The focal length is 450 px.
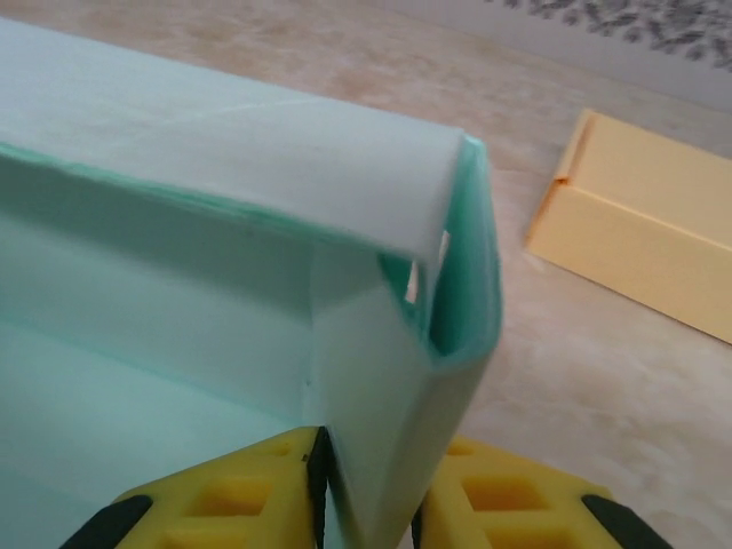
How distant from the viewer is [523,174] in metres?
0.283

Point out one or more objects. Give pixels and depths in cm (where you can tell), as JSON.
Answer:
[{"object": "folded yellow box", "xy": [651, 229], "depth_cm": 19.2}, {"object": "folded wall", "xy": [459, 332]}]

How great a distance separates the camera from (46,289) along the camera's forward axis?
0.473 ft

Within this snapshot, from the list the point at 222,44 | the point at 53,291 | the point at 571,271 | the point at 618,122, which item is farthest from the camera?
the point at 222,44

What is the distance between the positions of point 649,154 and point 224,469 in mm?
257

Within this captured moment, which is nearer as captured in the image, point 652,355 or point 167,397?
point 167,397

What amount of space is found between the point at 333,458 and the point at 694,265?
185mm

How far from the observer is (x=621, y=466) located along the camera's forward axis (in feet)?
0.502

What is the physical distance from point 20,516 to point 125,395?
41mm

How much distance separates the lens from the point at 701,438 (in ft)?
0.545

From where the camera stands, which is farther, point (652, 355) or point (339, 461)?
point (652, 355)

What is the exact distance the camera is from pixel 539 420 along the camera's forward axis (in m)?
0.160

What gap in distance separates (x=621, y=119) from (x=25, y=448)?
17.45 inches

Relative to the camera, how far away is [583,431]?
0.160 meters

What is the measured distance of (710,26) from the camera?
1.320 ft

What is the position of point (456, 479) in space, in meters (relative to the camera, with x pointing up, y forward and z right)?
(-0.030, 0.068, 0.014)

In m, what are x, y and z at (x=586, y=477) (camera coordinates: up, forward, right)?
(-0.066, 0.148, 0.073)

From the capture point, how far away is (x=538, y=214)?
0.218 metres
